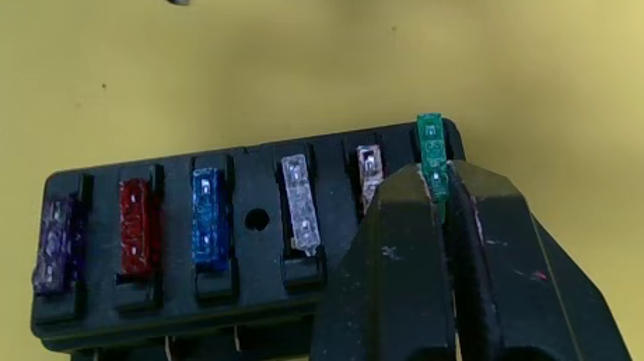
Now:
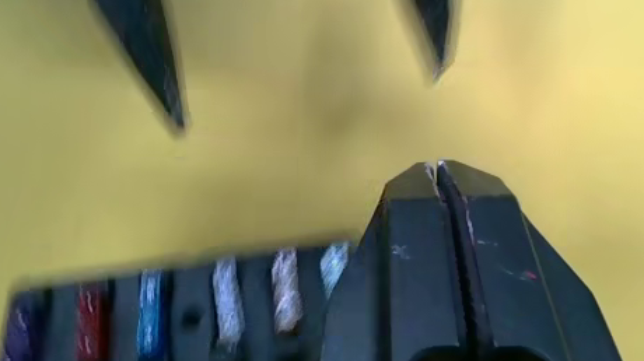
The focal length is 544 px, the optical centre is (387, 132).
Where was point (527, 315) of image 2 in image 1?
on the gripper
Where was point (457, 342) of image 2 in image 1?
on the gripper
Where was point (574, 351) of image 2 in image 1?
on the gripper
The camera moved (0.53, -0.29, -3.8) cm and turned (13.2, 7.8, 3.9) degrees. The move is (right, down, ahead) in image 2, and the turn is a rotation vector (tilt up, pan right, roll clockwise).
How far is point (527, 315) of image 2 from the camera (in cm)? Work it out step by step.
In image 1: it moves with the camera, so can't triangulate
Depth: about 6.0 cm
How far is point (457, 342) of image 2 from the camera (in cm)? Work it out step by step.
In image 1: it moves with the camera, so can't triangulate
Depth: about 5.7 cm
